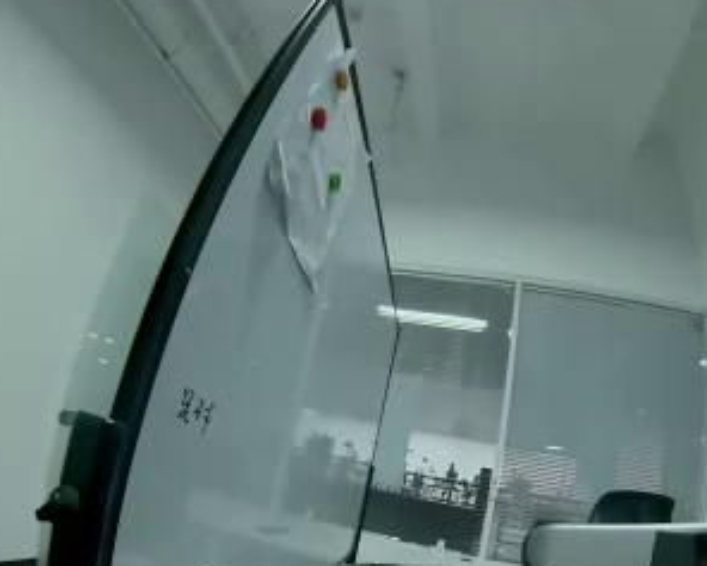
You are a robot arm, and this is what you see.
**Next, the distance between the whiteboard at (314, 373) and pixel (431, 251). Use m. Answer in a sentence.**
My estimate is 1.84 m.

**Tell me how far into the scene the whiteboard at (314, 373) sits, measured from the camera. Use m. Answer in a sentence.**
I'd say 0.53 m.

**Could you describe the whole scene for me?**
A dark-framed whiteboard with a little black handwriting on it stands in a pale room, seen from a low, tilted angle. A thin whitish sheet hangs near its top beside orange, red and green round magnets. Behind it are large glass panels with blinds and a bright light strip, and the dark top of what looks like a chair is at the lower right.

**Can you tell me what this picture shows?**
It shows a tilted view of a whiteboard in an office-like room, with a crumpled whitish sheet and three colored round magnets on it.

